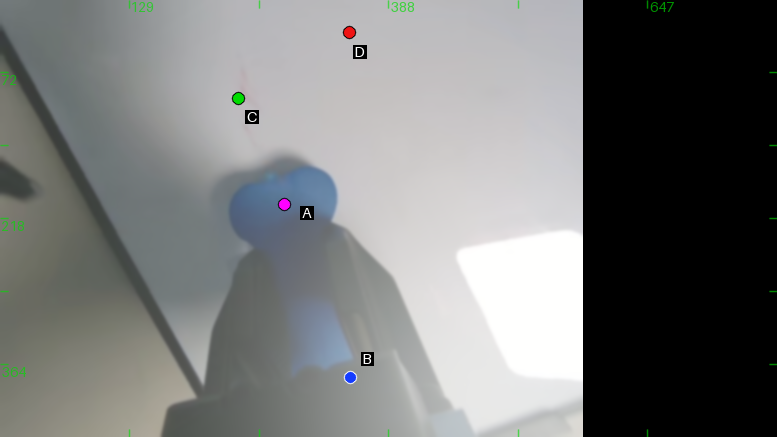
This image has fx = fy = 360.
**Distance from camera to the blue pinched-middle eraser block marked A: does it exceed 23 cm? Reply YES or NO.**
NO

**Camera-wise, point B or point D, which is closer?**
point B

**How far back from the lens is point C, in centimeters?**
13.9

